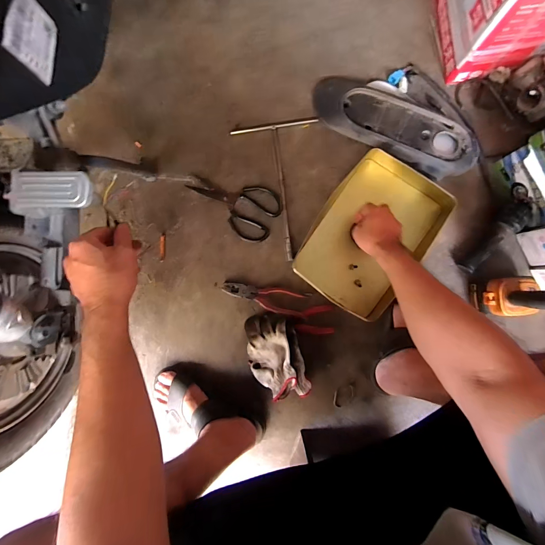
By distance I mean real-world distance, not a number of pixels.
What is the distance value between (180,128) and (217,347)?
509 mm

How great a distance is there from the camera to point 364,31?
26.22 inches

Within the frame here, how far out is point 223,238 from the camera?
663 millimetres

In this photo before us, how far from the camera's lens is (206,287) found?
0.663 meters

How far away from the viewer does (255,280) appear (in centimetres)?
65.9

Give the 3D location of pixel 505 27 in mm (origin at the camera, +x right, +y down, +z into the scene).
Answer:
(400, -422, 507)

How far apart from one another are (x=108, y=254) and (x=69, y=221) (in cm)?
13.7

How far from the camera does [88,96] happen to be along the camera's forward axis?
2.236ft

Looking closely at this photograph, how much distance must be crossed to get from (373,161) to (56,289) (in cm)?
61.9

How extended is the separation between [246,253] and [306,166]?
0.232 metres

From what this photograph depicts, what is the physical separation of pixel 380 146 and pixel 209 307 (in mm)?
508

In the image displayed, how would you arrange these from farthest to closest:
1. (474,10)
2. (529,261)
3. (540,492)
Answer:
(529,261), (474,10), (540,492)

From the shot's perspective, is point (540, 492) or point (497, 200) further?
point (497, 200)

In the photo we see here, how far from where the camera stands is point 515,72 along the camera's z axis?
607 millimetres

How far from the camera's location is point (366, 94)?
24.44 inches

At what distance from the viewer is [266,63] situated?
672 mm

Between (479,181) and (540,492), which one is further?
(479,181)

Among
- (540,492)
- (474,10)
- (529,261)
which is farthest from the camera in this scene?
(529,261)

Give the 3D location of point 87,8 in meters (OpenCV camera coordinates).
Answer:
(-0.276, -0.392, 0.439)

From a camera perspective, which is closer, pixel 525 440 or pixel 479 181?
pixel 525 440

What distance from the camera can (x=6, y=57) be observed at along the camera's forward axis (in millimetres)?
316

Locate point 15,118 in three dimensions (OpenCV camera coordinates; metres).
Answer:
(-0.315, -0.189, 0.362)

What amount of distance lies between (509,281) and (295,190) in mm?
454
